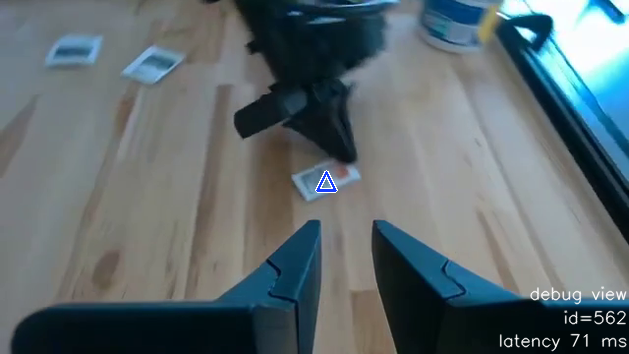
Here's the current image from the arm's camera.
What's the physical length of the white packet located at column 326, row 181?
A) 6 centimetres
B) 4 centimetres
A
